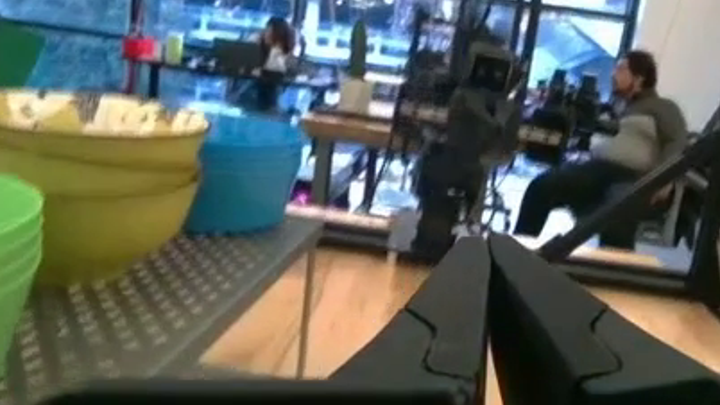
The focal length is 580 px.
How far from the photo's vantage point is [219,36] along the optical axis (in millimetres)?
4459

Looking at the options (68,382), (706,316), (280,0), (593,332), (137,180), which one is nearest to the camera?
(593,332)

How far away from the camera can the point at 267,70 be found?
4.19m

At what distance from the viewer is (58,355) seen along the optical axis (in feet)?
0.83

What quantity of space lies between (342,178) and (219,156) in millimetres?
2257

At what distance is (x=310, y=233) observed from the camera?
0.43 m

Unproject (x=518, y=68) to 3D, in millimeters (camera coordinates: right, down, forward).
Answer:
(174, -146, 610)

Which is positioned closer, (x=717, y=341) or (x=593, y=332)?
(x=593, y=332)

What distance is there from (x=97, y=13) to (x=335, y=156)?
124.95 inches

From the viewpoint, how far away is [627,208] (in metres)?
0.71

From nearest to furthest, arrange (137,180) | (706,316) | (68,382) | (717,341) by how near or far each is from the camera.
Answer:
(68,382) < (137,180) < (717,341) < (706,316)

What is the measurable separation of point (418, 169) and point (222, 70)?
148.80 inches

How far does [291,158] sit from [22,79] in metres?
5.11

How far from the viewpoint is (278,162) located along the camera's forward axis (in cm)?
40.8

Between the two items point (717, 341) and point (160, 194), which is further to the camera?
point (717, 341)

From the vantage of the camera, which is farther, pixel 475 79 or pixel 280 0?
pixel 280 0

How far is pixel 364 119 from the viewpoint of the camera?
2.19 m

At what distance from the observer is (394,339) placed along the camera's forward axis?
68mm

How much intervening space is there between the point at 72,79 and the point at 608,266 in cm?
480.7

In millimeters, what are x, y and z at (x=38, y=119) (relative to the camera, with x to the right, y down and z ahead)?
(-178, -48, 347)

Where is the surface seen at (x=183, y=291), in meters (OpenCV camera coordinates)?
(-0.090, 0.045, 0.320)

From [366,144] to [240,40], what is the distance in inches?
103.08

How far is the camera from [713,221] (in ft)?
2.26
